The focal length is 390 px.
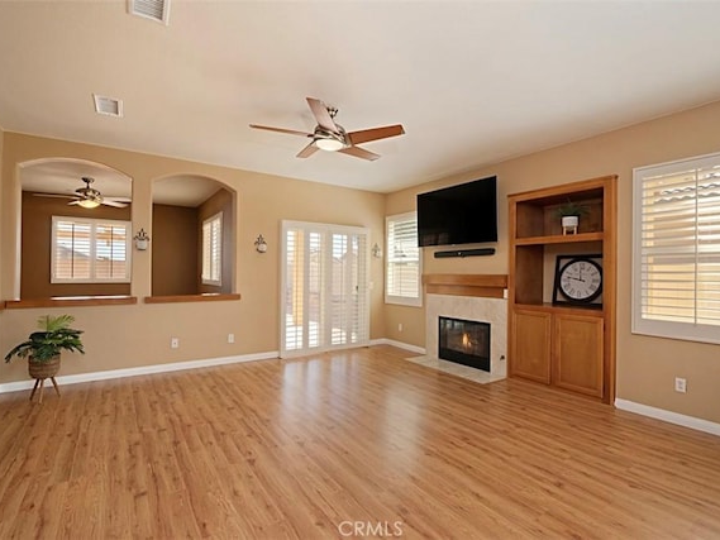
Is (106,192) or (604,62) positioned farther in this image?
(106,192)

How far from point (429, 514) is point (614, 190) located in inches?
138

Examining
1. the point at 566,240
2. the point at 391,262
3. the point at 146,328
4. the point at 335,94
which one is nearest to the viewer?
the point at 335,94

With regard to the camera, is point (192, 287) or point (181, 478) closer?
point (181, 478)

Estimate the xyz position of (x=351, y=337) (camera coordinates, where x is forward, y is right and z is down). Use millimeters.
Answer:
(6677, -146, 1154)

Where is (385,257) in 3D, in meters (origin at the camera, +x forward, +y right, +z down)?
(7.17, 0.48, -0.23)

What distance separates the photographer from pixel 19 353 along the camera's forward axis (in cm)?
389

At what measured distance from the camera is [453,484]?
8.05 feet

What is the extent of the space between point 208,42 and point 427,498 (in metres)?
3.16

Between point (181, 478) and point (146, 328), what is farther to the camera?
point (146, 328)

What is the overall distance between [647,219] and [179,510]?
4.40 m

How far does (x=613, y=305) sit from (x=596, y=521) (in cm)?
239

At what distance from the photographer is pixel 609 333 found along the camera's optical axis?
387 centimetres

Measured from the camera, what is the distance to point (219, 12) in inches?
87.9

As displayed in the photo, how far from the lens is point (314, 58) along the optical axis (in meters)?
2.67

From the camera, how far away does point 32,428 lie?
3310 mm

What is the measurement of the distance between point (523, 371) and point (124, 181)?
6797 millimetres

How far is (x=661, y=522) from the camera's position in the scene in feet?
6.80

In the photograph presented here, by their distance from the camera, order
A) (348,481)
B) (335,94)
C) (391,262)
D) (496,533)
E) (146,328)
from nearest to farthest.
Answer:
1. (496,533)
2. (348,481)
3. (335,94)
4. (146,328)
5. (391,262)

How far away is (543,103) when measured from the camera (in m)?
3.32

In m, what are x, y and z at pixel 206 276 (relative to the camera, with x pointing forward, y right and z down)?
(8.17, -3.19, 0.13)

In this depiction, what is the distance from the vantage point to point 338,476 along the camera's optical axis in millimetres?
2566

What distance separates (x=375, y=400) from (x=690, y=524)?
2563mm
